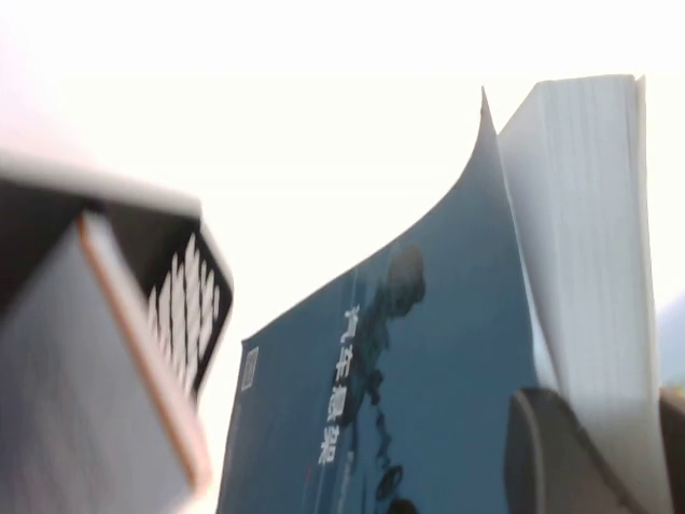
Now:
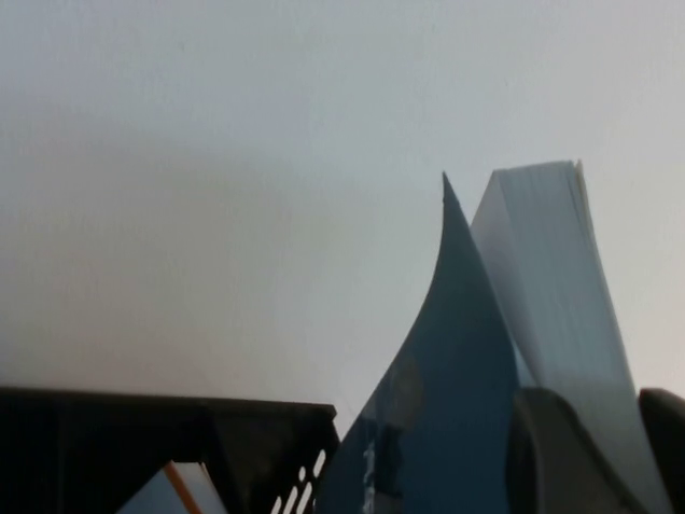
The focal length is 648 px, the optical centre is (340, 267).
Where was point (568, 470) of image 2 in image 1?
on the gripper
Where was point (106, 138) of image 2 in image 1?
out of view
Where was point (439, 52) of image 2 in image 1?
out of view
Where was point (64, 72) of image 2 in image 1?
out of view
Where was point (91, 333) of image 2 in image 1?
out of view
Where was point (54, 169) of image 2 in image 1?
out of view
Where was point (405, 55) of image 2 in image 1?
out of view
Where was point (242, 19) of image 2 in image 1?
out of view
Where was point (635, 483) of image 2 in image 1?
on the gripper
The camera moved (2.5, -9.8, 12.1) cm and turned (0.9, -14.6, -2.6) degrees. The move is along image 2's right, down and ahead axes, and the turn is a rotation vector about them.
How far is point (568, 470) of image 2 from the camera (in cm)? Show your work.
Same point in image 1: it moves with the camera, so can't triangulate
Depth: about 8.2 cm
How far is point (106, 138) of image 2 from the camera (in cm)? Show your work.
Same point in image 1: out of view, so can't triangulate
Depth: about 28.5 cm
